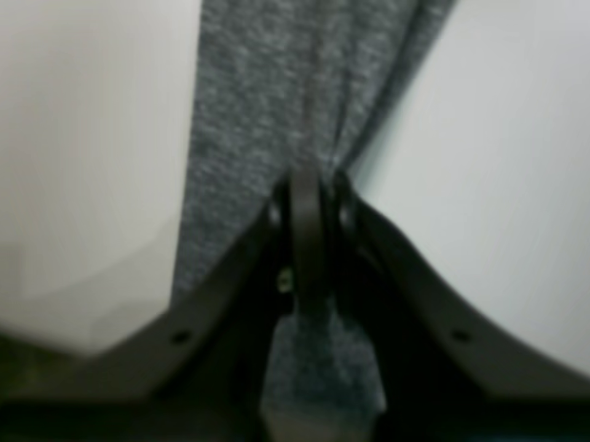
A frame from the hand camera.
Give me the range from the camera to the spot at pixel (5, 206). (in centimetres)
13.6 cm.
How distant is the spot at pixel (462, 256) from the spot at pixel (587, 348) (centimetres)?
5.2 cm.
what is distance of the spot at pixel (1, 205) to the camera
(in centimetres)
13.6 cm.
depth from camera for the spot at pixel (581, 320)
(in centimetres)
10.1 cm.
how far the spot at pixel (35, 119) from the spot at pixel (5, 206)
(in centimetres)
3.6 cm.
Identify the one closer to the camera: the spot at pixel (587, 348) or the spot at pixel (35, 119).
The spot at pixel (587, 348).
